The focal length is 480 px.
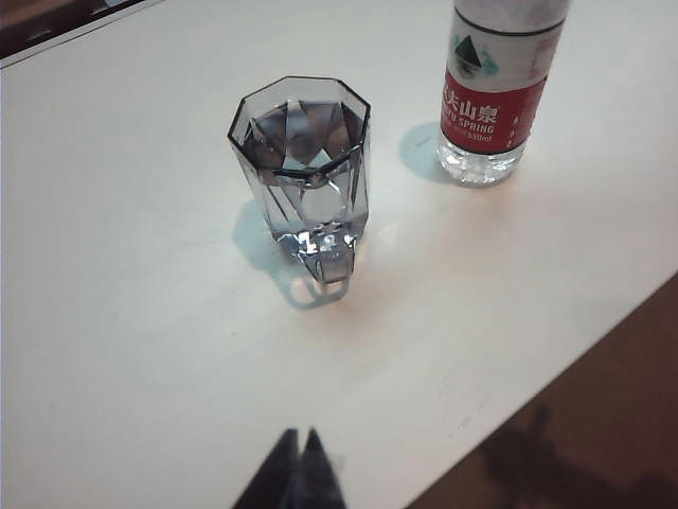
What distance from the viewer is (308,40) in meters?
0.479

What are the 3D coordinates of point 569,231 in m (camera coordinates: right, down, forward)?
(0.154, -0.017, 0.337)

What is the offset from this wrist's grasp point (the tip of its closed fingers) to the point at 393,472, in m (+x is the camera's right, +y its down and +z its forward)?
(0.034, 0.079, 0.165)

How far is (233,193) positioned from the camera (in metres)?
0.377

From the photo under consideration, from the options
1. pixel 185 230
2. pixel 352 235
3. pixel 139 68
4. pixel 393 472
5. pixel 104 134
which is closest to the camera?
pixel 393 472

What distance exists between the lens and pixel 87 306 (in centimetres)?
32.9

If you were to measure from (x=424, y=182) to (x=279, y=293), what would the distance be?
0.460ft

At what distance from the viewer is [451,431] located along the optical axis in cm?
26.9

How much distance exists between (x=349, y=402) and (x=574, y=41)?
39.4cm

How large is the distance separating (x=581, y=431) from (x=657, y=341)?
0.249 feet

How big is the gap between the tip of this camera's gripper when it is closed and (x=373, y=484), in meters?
0.184

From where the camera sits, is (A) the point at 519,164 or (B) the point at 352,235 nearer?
(B) the point at 352,235

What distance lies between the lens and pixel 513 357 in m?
0.290

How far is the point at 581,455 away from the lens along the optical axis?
26.4 cm

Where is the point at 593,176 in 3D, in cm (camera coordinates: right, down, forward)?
(18.4, -5.9, 36.2)

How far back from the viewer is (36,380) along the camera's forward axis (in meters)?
0.302

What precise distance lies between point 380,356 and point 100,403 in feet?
0.564

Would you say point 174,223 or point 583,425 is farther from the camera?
point 174,223

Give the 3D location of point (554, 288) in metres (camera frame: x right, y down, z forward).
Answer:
(0.134, 0.022, 0.313)

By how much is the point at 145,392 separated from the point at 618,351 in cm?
28.6

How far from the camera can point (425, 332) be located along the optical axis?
0.992 feet

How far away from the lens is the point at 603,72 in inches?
16.77

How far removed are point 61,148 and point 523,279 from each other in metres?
0.390

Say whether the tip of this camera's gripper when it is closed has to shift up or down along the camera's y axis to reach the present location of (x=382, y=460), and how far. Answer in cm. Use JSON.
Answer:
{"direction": "down", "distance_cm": 7.4}

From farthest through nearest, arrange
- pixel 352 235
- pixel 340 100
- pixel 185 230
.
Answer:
pixel 185 230 → pixel 352 235 → pixel 340 100

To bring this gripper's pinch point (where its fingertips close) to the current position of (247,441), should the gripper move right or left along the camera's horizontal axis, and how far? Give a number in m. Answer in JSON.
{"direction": "left", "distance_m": 0.048}

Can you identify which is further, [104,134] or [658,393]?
[104,134]
